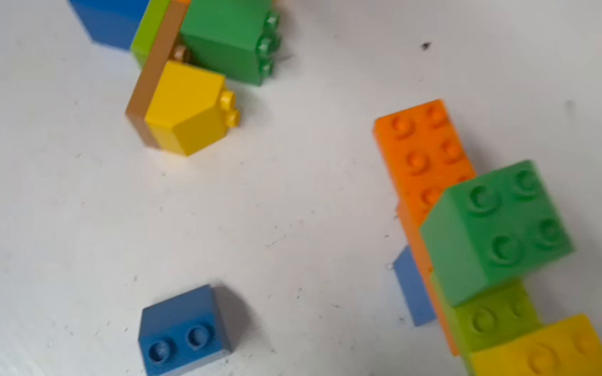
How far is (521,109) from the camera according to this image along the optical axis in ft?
0.89

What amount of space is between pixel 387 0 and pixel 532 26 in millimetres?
89

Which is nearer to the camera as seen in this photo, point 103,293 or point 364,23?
point 103,293

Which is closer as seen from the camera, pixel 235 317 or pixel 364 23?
pixel 235 317

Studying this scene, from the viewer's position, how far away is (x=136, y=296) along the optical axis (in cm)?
23.2

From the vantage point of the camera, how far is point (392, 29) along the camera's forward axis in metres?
0.29

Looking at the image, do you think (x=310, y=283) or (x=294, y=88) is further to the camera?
(x=294, y=88)

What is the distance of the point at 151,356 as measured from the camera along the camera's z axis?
196mm

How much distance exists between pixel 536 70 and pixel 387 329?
0.553 feet

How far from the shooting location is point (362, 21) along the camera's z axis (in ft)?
0.94

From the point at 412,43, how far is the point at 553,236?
6.63 inches

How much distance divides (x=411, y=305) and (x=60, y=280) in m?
0.17

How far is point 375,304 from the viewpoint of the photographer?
232 millimetres

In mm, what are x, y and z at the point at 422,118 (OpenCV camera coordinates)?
(52, -27, 202)

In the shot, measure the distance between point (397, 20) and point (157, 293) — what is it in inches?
7.73

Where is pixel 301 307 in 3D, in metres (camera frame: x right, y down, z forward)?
(0.001, 0.055, 0.231)

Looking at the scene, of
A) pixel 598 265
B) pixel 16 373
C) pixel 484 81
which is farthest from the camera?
pixel 484 81

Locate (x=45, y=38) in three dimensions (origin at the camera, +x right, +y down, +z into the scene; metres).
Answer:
(-0.138, -0.075, 0.279)

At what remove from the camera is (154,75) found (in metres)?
0.24

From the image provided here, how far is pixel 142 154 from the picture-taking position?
0.26 metres

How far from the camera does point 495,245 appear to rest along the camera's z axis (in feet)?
0.47

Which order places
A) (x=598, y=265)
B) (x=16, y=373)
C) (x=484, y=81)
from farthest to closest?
1. (x=484, y=81)
2. (x=598, y=265)
3. (x=16, y=373)

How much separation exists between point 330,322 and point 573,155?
162 millimetres
